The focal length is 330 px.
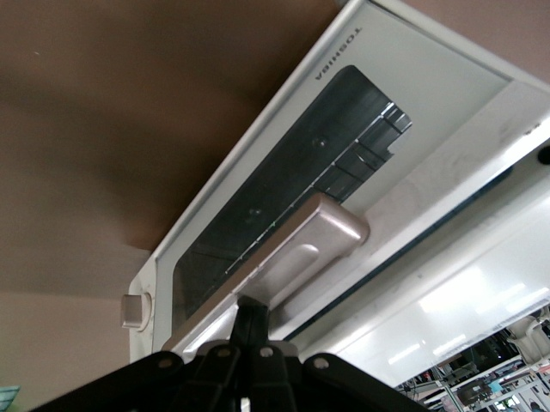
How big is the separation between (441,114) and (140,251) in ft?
1.10

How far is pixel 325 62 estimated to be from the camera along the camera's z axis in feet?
0.76

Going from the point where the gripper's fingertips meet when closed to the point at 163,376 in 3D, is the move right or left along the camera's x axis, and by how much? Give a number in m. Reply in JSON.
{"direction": "left", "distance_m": 0.024}

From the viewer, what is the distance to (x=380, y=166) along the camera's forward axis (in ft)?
0.57

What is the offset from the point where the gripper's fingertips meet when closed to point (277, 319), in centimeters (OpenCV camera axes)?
(0.9, 0.0, 0.2)

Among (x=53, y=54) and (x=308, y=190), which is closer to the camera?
(x=53, y=54)

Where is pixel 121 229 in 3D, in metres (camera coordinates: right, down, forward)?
(-0.163, 0.024, 0.342)

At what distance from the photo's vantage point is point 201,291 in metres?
0.28

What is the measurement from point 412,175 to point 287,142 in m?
0.12

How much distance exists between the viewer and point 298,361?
0.368ft

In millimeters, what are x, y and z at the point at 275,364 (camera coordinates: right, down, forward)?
(-1, 48, 100)

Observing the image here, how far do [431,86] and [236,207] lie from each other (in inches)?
6.82

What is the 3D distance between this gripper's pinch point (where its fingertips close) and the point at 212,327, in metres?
0.03

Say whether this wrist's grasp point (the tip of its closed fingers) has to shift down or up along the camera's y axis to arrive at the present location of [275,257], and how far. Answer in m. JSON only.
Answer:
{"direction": "up", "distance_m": 0.032}

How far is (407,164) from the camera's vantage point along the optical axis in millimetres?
160

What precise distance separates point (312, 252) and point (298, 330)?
0.05 m

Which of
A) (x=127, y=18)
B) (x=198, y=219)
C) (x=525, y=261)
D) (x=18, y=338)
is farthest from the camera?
(x=18, y=338)

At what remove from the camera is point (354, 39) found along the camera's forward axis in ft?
0.71

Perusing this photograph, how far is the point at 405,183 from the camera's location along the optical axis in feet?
0.47

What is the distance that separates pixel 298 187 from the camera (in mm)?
281

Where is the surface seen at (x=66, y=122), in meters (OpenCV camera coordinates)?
(-0.159, -0.063, 0.246)

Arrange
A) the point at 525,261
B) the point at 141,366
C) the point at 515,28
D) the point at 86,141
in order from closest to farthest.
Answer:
the point at 141,366
the point at 525,261
the point at 86,141
the point at 515,28

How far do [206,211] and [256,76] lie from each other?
0.402 ft

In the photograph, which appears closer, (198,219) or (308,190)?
(308,190)

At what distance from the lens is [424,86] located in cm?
16.7

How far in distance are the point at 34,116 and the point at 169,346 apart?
0.19m

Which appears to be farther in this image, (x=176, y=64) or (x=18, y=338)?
(x=18, y=338)
